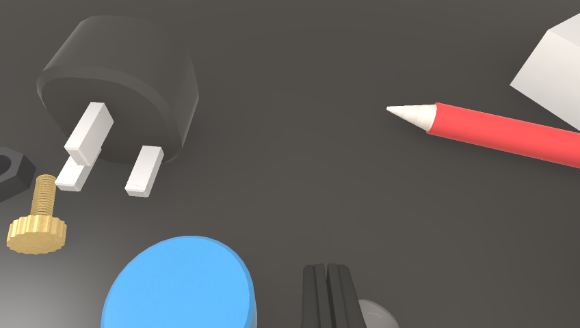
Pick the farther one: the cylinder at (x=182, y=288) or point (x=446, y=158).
point (x=446, y=158)
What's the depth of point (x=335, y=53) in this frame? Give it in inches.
about 7.0 in
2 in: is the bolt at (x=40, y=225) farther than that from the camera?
yes
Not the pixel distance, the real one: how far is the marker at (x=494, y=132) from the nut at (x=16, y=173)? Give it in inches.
about 6.8 in
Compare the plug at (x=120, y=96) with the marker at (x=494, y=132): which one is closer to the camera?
the plug
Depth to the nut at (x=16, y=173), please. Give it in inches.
about 4.6 in
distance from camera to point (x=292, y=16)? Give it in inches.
about 7.8 in
